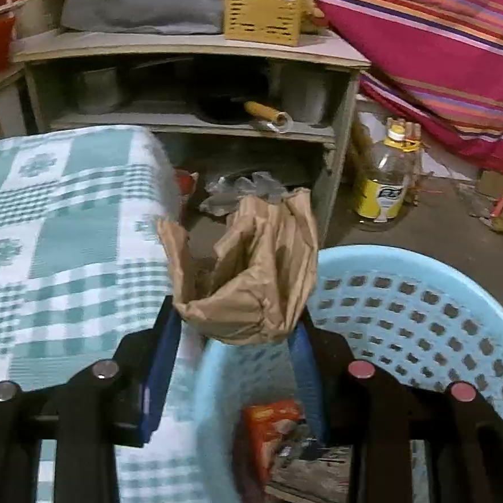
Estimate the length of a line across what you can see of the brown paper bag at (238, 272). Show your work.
Real size ≈ 4.4 cm
Endpoints: (173, 287), (317, 256)
Size in the image = √((317 − 173)² + (287 − 256)²) = 147 px
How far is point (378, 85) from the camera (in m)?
1.013
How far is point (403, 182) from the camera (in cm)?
96.3
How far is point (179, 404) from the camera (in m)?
0.176
